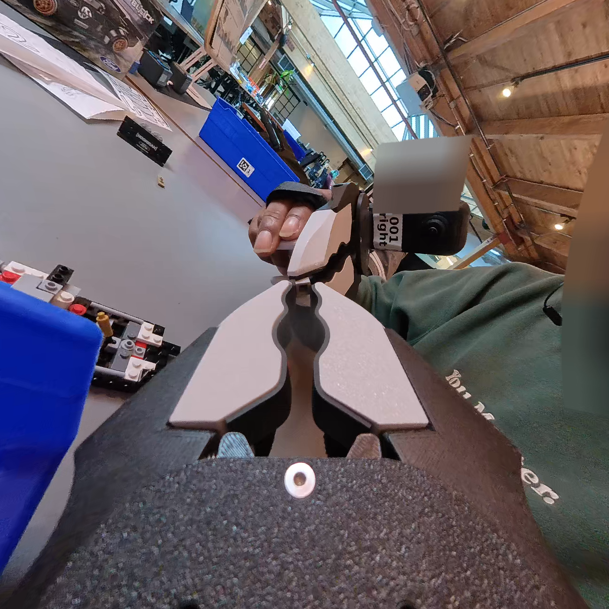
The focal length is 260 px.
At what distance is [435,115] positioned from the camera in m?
4.346

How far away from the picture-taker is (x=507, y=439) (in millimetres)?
64

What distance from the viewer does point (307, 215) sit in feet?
0.589

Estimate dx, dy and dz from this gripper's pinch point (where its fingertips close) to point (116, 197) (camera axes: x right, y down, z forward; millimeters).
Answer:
(-199, -104, 129)

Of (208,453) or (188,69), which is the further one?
(188,69)

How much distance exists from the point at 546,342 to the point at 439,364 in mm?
103

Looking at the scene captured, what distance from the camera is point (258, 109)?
15.584ft

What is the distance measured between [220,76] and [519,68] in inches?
185.65

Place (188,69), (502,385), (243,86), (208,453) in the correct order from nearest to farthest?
(208,453) → (502,385) → (188,69) → (243,86)

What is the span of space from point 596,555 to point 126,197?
1.611 feet

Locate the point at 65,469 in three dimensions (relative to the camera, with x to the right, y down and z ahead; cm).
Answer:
(-11.4, 7.9, 12.2)

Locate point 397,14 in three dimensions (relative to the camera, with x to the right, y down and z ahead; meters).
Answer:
(1.350, -4.215, 3.717)

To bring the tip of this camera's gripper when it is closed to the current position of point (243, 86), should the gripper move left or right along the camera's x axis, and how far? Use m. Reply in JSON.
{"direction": "left", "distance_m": 1.144}

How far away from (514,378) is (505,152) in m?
5.795

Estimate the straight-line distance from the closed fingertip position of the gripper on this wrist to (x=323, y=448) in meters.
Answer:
0.204

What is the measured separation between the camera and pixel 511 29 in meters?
2.729

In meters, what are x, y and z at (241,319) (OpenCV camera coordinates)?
(-0.024, 0.006, 0.097)

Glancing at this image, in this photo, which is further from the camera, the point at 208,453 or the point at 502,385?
the point at 502,385

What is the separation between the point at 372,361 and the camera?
80 mm

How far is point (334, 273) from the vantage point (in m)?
0.171

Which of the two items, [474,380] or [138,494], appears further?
[474,380]

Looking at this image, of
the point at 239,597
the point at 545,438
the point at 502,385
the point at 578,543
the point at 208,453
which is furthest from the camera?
the point at 502,385

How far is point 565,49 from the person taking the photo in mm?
2656

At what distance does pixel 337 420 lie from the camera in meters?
0.069

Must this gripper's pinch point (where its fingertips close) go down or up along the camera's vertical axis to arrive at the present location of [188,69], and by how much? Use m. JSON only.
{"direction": "up", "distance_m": 0.826}

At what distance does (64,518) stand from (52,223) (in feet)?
0.770
